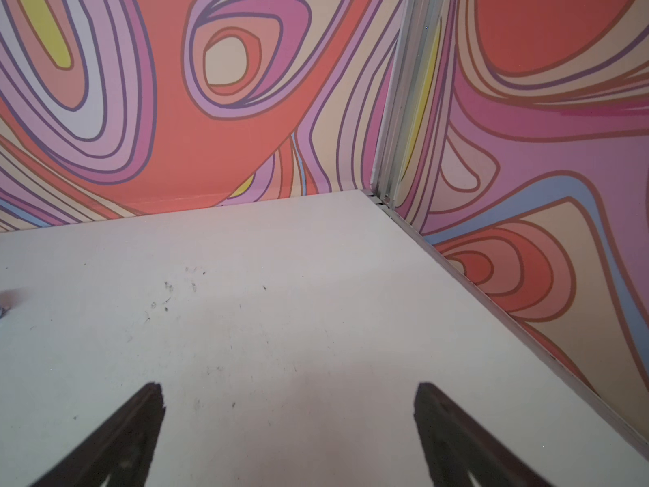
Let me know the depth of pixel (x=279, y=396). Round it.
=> 20 centimeters
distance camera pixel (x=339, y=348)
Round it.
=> 24 centimeters
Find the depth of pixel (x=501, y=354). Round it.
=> 26 centimeters
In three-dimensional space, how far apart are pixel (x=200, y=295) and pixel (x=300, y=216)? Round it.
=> 19 centimeters
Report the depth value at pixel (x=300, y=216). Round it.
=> 42 centimeters
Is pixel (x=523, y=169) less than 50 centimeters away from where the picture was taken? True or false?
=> True
